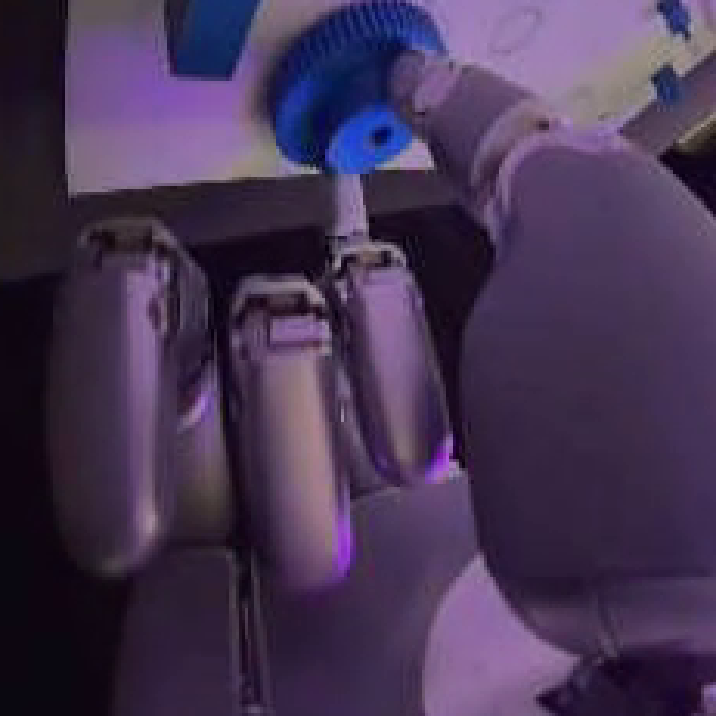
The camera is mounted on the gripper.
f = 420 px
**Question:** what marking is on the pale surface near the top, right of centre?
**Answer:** faint oval outline

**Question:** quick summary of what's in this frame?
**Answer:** A grey robotic hand grips a blue gear over a pale board with other blue pieces on it, under purplish light.

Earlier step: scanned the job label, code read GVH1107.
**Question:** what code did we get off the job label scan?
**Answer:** The job label code was GVH1107.

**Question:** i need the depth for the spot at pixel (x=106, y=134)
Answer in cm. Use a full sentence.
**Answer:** The scene depth at the spot at pixel (x=106, y=134) is 11.3 cm.

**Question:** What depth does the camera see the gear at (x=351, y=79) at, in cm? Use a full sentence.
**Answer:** From the look of it, the gear at (x=351, y=79) is 11.5 cm from the camera.

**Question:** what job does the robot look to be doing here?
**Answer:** handling a gear, likely for assembly

